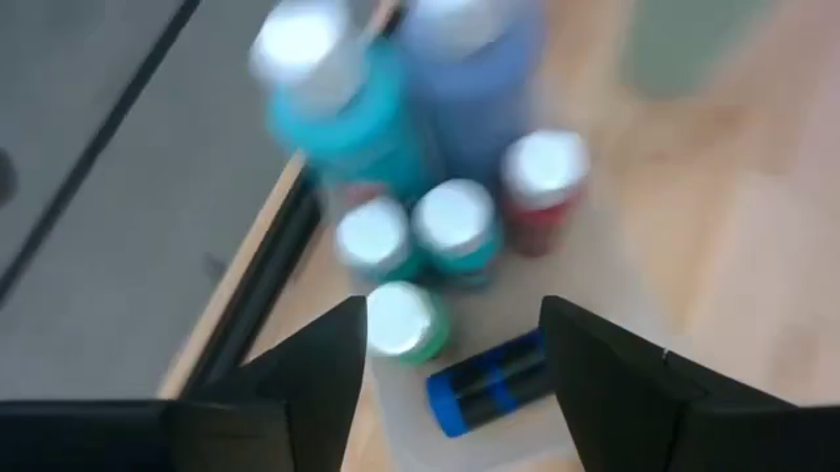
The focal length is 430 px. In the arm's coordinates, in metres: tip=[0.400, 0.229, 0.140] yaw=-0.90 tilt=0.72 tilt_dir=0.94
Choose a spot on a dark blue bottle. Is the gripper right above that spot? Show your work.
Dark blue bottle: at (488, 380)
Spot straight below the gripper: (495, 351)
Offset right in the image ≈ -0.003 m
Offset up in the image ≈ -0.014 m
Image right, in the arm's axes = (cos(yaw), sin(yaw)) = (cos(-0.90), sin(-0.90)) = (0.622, -0.783)
Image up, in the arm's axes = (-sin(yaw), cos(yaw)) = (0.783, 0.622)
Move = offset right × image right + offset up × image up = -0.003 × (0.622, -0.783) + (-0.014) × (0.783, 0.622) = (-0.013, -0.006) m
Target = tip + move = (0.400, 0.229) + (-0.013, -0.006) = (0.387, 0.223) m
Length of the move = √((-0.013)² + (-0.006)²) = 0.014 m
Lined up (within 0.02 m)? 0.014 < 0.02, so yes
